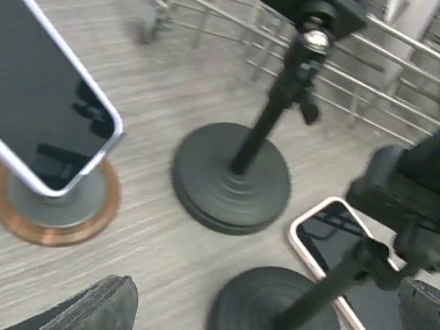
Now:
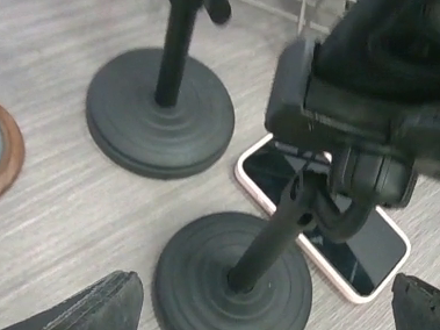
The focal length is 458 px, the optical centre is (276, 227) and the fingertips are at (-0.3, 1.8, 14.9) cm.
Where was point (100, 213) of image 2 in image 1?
[175, 257]
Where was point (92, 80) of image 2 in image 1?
[179, 145]
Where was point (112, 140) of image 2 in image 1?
[192, 196]
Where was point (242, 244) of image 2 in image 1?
[287, 295]
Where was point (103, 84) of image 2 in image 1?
[190, 149]
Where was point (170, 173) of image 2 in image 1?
[235, 230]
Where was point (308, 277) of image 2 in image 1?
out of view
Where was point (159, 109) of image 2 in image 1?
[232, 175]
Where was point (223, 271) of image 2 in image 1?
[271, 316]
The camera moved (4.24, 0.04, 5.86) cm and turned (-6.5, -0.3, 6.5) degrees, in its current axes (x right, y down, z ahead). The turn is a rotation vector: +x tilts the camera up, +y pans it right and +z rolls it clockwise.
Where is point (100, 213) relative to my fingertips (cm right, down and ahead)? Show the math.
In image 1: (175, 257)
Lens distortion: small
With the camera's turn undone = (175, 257) rotated by (6.5, 0.3, -6.5) degrees = (179, 216)
Parallax in x = 179 − 100 = 79 px
Pixels from centre = 179 − 276 = -97 px
Depth = (focal length × move right − pixels from centre × move ahead) ÷ parallax = (458 × 4.24 − (-97) × 5.86) ÷ 79 = (1941.92 − (-568.42)) ÷ 79 = 2510.34 ÷ 79 = 31.8 cm
Right of the camera = (x − centre x) × depth ÷ focal length = (100 − 276) × 31.8 ÷ 458 = -12.2 cm
Down from the camera = (y − centre y) × depth ÷ focal length = (213 − 227) × 31.8 ÷ 458 = -1.0 cm
From the fingertips = (right, down, depth) − fingertips = (-12.2, -1.0, 31.8) − (-0.3, 1.8, 14.9) = (-11.9, -2.8, 16.9) cm
If I closed now, would that point be between the fingertips? no
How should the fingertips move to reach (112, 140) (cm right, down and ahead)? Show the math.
In image 1: (192, 196)
Lens distortion: small
With the camera's turn undone = (192, 196) rotated by (6.5, 0.3, -6.5) degrees = (187, 153)
Parallax in x = 187 − 112 = 75 px
Pixels from centre = 187 − 276 = -89 px
Depth = (focal length × move right − pixels from centre × move ahead) ÷ parallax = (458 × 4.24 − (-89) × 5.86) ÷ 75 = (1941.92 − (-521.54)) ÷ 75 = 2463.46 ÷ 75 = 32.8 cm
Right of the camera = (x − centre x) × depth ÷ focal length = (112 − 276) × 32.8 ÷ 458 = -11.7 cm
Down from the camera = (y − centre y) × depth ÷ focal length = (140 − 227) × 32.8 ÷ 458 = -6.2 cm
From the fingertips = (right, down, depth) − fingertips = (-11.7, -6.2, 32.8) − (-0.3, 1.8, 14.9) = (-11.4, -8.0, 17.9) cm
If I closed now, would that point be between the fingertips? no
